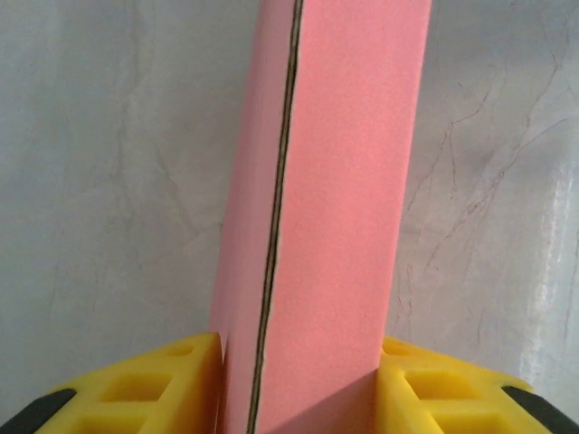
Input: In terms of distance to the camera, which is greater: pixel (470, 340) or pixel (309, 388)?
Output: Pixel (470, 340)
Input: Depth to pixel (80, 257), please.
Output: Around 8.9 in
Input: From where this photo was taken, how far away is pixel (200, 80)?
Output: Around 9.1 in
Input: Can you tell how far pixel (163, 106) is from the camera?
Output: Around 9.2 in
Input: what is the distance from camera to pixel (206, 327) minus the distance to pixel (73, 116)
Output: Around -1.6 in
